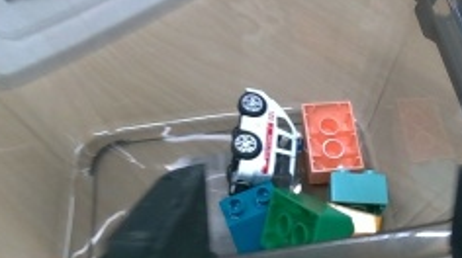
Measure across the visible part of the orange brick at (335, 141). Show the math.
Actual size: about 3.2 cm
Edge pixels: (306, 144), (357, 139)
Size in the image = sqrt((357 - 306)^2 + (144 - 139)^2) = 51 px
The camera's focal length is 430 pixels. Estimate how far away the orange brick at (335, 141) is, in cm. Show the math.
Depth = focal length * actual size / size in the image = 430 * 3.2 / 51 = 27.0 cm
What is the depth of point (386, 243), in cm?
12.7
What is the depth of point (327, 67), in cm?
31.8
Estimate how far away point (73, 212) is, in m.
0.265
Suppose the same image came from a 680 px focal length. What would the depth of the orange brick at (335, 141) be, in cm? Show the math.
Depth = focal length * actual size / size in the image = 680 * 3.2 / 51 = 42.7 cm
